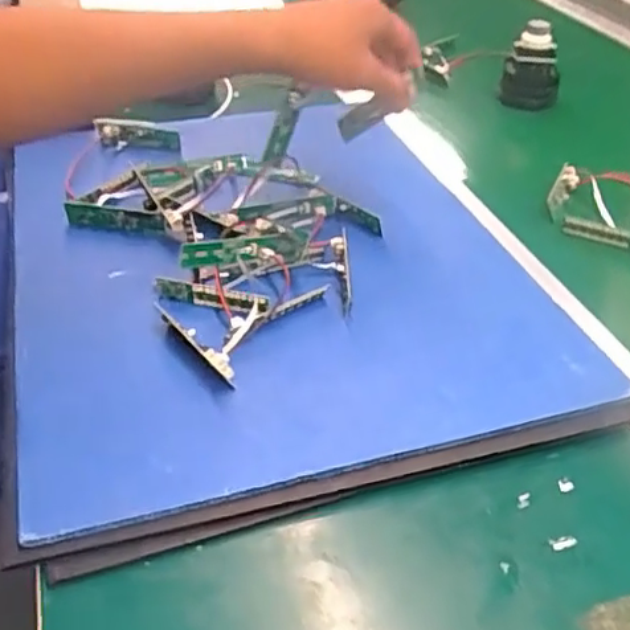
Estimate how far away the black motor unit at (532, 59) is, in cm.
79.4
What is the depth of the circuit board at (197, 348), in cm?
47.7
